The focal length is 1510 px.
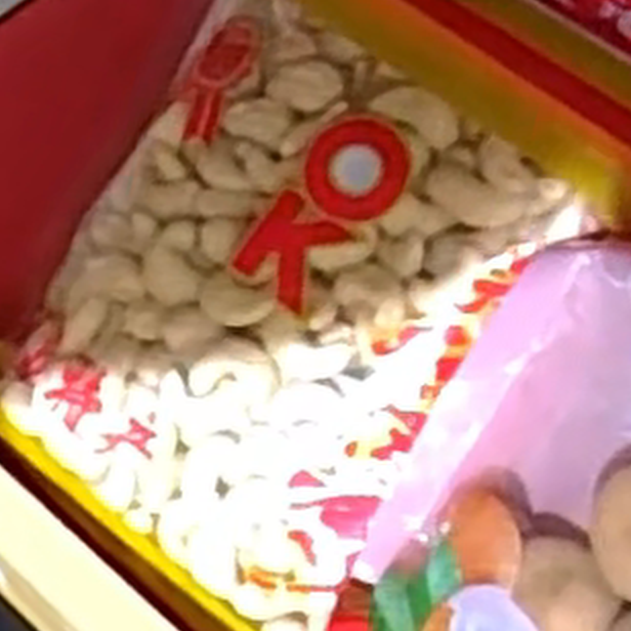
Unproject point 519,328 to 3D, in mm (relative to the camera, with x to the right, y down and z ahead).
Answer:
(45, 3, 341)

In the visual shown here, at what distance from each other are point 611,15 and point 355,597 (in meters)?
0.15

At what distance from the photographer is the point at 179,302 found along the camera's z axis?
1.239 ft

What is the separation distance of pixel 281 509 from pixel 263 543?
0.01m

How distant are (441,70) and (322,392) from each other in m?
0.08

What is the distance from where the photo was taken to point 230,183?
38.2cm

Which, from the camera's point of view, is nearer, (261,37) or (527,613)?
(527,613)

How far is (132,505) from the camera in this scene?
14.79 inches

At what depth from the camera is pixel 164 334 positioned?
37.6cm

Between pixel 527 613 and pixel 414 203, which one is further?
pixel 414 203

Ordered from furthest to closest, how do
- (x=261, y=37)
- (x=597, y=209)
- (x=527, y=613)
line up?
1. (x=261, y=37)
2. (x=597, y=209)
3. (x=527, y=613)

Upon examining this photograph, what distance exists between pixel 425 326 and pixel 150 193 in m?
0.09

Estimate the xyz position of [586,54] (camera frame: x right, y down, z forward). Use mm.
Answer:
(64, -62, 363)

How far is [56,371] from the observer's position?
38.2cm

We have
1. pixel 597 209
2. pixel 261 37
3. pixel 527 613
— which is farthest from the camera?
pixel 261 37

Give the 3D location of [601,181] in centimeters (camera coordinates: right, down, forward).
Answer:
(6.5, -3.1, 35.2)

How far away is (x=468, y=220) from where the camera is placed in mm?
360

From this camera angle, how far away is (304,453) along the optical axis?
1.185ft

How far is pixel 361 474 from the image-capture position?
35.3 cm

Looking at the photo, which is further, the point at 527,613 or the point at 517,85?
the point at 517,85

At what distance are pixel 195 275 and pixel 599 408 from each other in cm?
10.6

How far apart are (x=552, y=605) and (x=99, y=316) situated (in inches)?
5.58

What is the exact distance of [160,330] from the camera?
0.38 metres
